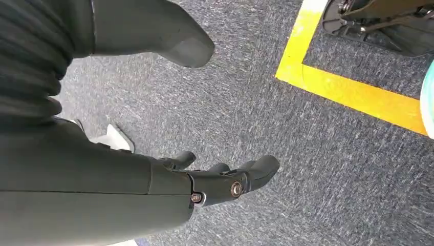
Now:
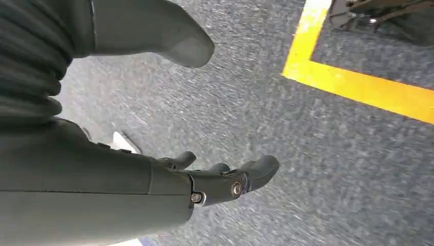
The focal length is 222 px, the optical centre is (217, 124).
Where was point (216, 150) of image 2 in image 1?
[208, 147]
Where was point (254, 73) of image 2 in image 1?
[248, 73]
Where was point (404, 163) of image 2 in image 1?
[385, 167]
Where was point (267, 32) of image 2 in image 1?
[262, 33]
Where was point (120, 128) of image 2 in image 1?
[114, 121]
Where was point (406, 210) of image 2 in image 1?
[385, 212]
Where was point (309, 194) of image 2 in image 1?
[295, 193]
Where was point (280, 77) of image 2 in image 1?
[273, 78]
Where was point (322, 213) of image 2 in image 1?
[307, 212]
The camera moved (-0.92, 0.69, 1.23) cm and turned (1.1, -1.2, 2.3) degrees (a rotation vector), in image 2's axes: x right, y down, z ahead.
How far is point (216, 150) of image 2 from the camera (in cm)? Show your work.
Match in image 1: (208, 147)
Lens distortion: small
With the camera's turn undone = (208, 147) rotated by (-1.1, 1.2, -2.3) degrees = (214, 152)
Shift in x = 214 - 216 = -2 px, too small to triangulate
Depth by eye ≈ 84.3 cm
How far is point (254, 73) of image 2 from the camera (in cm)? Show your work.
Match in image 1: (248, 73)
Lens distortion: small
With the camera's turn undone = (248, 73) rotated by (-1.1, 1.2, -2.3) degrees = (251, 76)
Shift in x = 251 - 254 = -3 px, too small to triangulate
Depth by eye ≈ 70.1 cm
